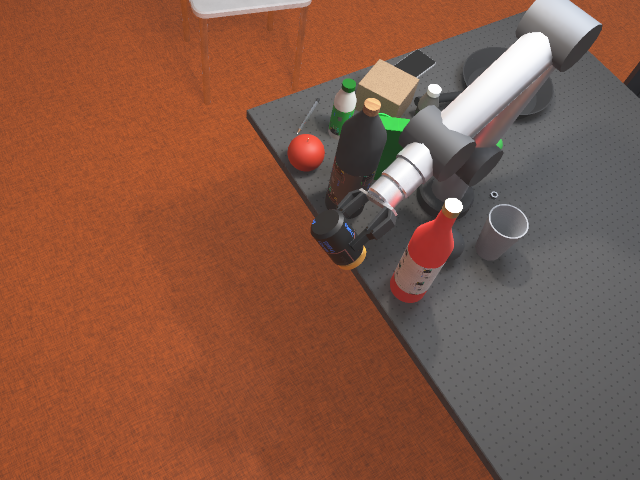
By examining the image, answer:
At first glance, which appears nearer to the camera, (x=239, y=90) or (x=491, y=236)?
(x=491, y=236)

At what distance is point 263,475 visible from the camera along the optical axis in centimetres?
175.2

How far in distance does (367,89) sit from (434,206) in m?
0.326

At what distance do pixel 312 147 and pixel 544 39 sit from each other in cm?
50.6

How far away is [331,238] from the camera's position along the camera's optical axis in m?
1.017

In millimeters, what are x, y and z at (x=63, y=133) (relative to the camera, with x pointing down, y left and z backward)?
(-410, 987, -2289)

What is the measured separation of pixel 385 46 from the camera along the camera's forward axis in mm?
2769

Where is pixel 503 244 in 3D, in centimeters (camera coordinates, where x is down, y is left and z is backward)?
(0.9, -37.4, -121.2)

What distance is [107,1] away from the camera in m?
2.690

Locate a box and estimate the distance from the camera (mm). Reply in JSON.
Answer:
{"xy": [387, 89], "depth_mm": 1399}

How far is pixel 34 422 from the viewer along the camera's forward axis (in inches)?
68.82

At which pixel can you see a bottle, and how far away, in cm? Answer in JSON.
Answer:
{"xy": [342, 107], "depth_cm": 131.8}

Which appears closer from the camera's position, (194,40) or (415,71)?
(415,71)

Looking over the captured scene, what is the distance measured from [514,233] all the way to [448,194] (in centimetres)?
16.0

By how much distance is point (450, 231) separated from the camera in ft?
3.379

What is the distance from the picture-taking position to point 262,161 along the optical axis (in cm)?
234.0

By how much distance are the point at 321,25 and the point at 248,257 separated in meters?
1.288

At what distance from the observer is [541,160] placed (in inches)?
57.37

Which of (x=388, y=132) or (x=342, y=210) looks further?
(x=388, y=132)
